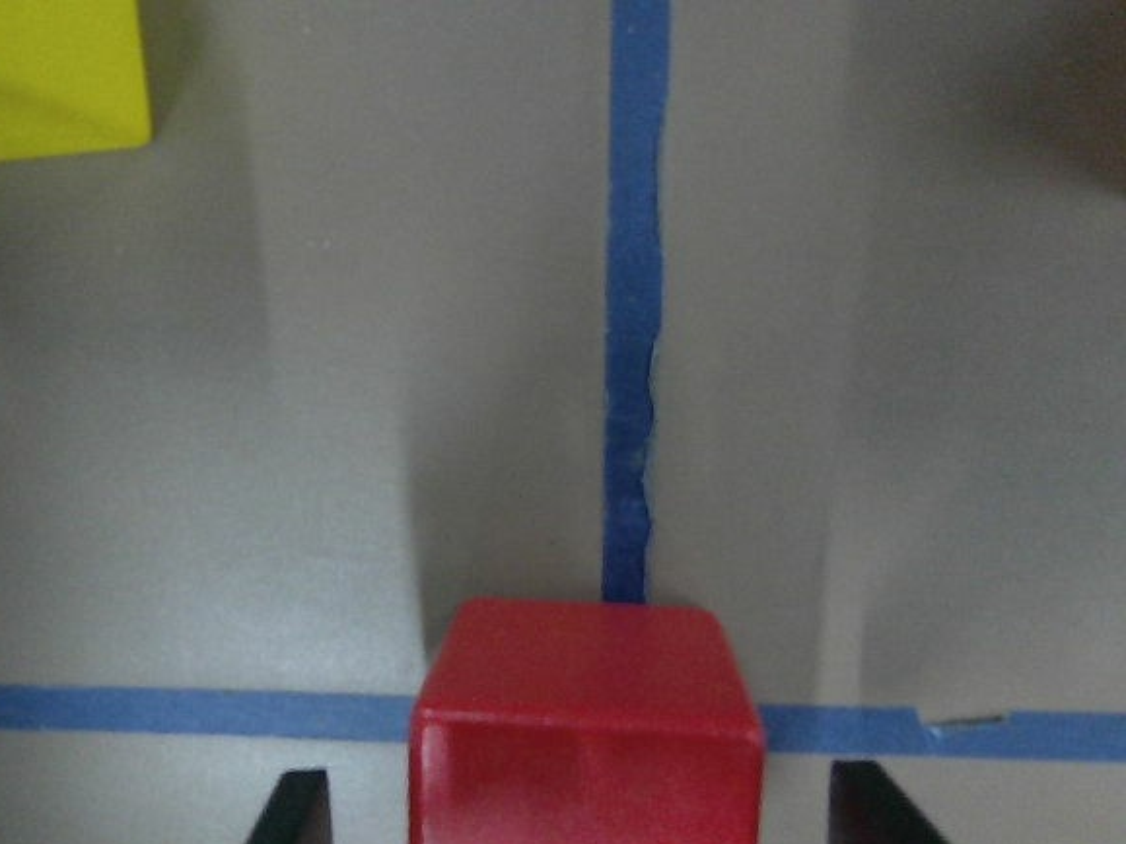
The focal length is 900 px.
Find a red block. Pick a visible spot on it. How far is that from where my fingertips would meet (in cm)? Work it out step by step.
Where the fingertips would meet: pixel (576, 798), depth: about 16.0 cm
Red block: pixel (588, 743), depth: about 12.4 cm
Ahead = object depth - fingertip depth = 12.4 - 16.0 = -3.6 cm
Right of the fingertips: about -0.1 cm
Down from the fingertips: about -2.1 cm
Distance = sqrt(ahead^2 + right^2 + down^2) = sqrt((-3.6)^2 + (-0.1)^2 + (-2.1)^2) = 4.2 cm
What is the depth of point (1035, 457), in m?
0.158
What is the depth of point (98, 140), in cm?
15.4
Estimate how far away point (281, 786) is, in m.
0.136
